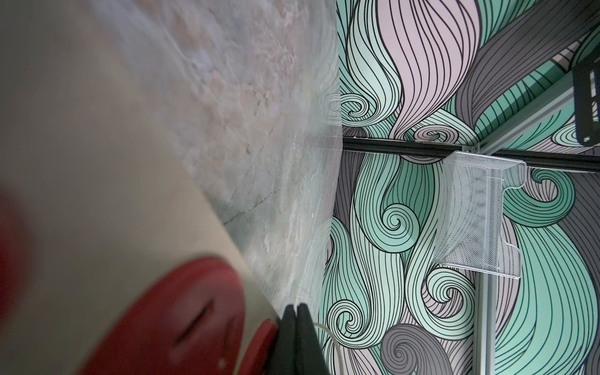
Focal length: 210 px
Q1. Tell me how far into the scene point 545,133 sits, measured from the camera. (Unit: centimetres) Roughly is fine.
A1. About 48 centimetres

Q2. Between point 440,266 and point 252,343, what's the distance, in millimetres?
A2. About 675 millimetres

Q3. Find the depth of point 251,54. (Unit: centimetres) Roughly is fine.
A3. About 9 centimetres

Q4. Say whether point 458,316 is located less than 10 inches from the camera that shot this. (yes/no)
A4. No

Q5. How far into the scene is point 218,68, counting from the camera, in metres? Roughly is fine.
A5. About 0.07 metres

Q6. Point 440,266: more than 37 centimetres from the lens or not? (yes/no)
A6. Yes

